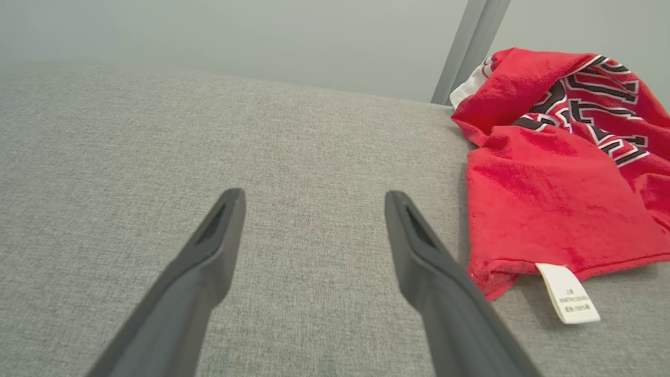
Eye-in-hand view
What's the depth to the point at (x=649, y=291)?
225 mm
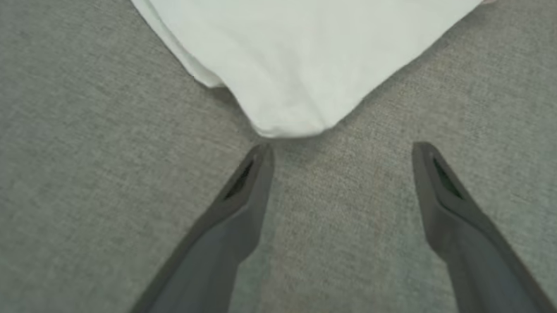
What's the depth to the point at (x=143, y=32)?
147 mm
